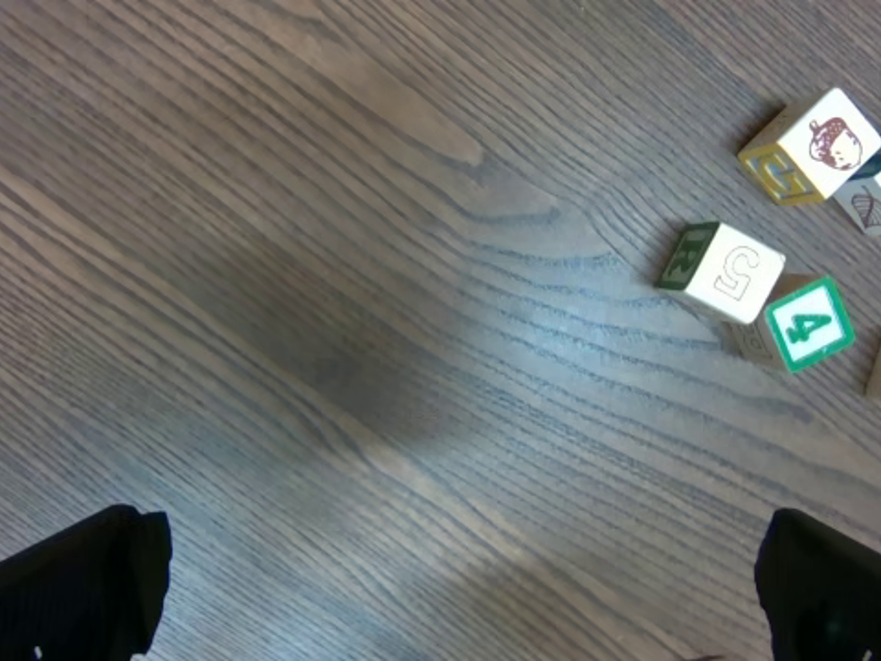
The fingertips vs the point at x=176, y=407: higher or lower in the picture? lower
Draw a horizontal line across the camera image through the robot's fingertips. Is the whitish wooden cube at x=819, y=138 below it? no
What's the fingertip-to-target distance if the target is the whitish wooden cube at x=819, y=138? 219 millimeters
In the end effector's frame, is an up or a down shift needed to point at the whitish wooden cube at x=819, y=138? up
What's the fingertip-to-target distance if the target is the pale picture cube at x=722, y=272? 178 millimeters
